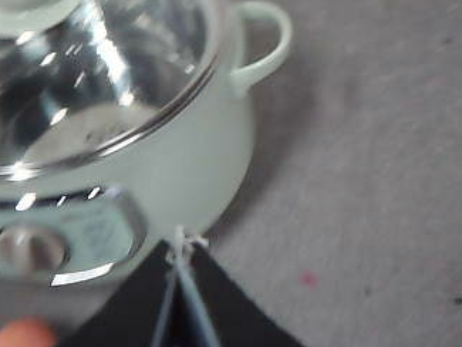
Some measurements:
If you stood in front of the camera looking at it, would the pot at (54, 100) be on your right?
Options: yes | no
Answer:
yes
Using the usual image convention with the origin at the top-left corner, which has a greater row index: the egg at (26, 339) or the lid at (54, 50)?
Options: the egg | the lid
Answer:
the egg
